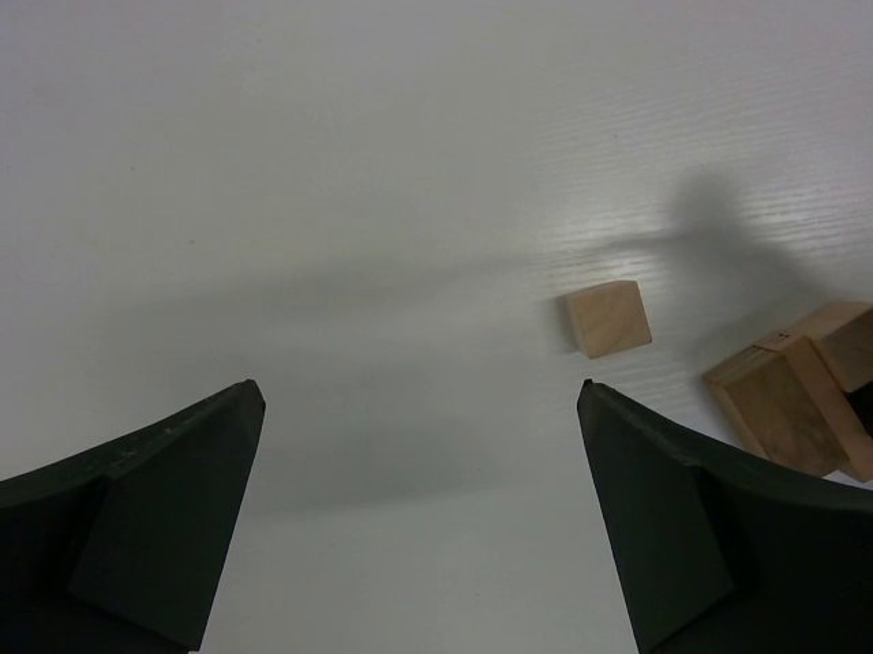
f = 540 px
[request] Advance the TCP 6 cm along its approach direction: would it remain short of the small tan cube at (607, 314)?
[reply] Yes.
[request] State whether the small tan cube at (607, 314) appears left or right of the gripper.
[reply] Right.
